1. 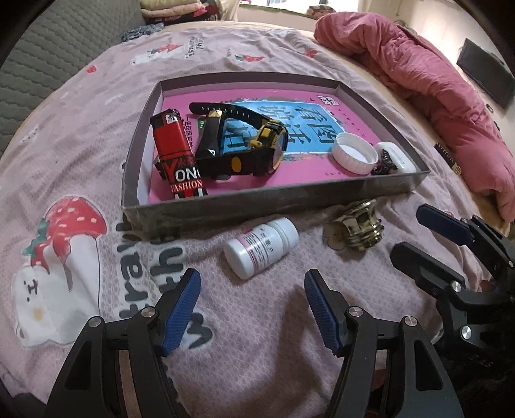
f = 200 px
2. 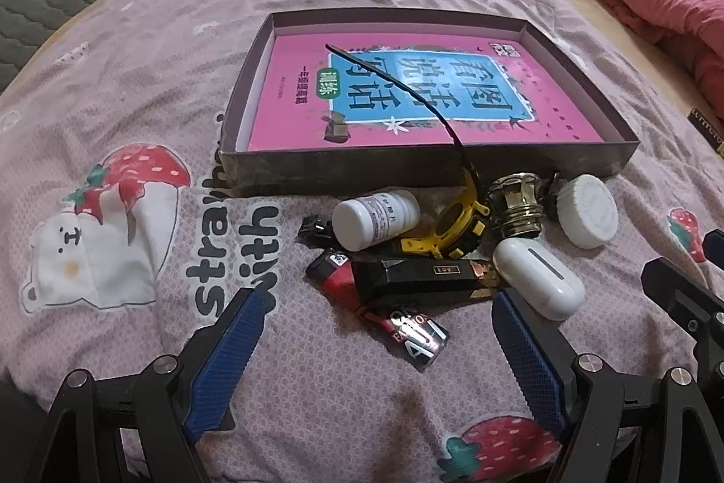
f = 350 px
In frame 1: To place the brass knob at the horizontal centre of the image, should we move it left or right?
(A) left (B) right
A
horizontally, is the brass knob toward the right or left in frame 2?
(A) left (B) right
B
